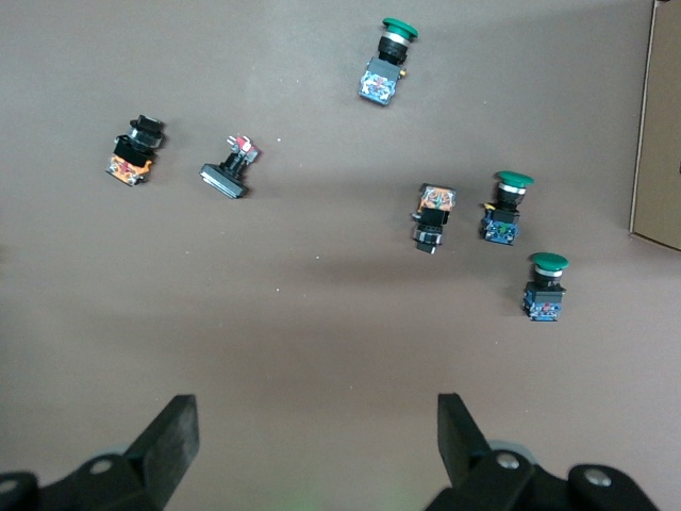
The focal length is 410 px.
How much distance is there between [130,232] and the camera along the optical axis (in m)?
0.508

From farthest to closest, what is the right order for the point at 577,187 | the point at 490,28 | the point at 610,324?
1. the point at 610,324
2. the point at 577,187
3. the point at 490,28

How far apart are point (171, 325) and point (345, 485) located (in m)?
0.352

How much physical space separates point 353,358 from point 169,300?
0.829ft

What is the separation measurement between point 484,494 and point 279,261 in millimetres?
436

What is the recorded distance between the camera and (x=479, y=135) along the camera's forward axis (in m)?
0.456

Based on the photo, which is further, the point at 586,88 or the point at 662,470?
the point at 662,470

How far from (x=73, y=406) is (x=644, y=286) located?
0.789 m

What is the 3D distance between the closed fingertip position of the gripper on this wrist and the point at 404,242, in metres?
0.353

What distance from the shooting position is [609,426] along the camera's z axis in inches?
22.27

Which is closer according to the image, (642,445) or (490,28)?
(490,28)

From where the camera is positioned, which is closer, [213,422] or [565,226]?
[565,226]

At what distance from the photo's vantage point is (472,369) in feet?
1.794

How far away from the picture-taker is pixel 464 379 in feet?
1.811

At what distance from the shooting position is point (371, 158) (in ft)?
1.537

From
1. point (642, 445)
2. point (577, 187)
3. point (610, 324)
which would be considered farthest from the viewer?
point (642, 445)

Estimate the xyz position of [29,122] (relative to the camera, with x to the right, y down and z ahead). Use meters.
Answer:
(-0.363, -0.155, 0.472)

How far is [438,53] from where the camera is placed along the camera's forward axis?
43.2 cm

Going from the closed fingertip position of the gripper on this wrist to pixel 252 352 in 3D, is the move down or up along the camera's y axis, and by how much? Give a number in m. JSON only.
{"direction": "down", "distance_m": 0.069}

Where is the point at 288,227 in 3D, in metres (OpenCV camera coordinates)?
(-0.066, -0.036, 0.498)

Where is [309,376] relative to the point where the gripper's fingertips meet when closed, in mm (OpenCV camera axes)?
(-36, 103, 397)

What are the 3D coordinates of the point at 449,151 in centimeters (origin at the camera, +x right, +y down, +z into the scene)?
(11.9, -11.8, 46.2)

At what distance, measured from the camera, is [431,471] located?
23.72 inches

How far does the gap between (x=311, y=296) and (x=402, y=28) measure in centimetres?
31.6

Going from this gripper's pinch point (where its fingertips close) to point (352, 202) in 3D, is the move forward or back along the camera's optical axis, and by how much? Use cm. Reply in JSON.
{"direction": "forward", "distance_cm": 32.1}

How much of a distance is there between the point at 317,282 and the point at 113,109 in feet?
1.013

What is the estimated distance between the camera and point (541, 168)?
464 mm
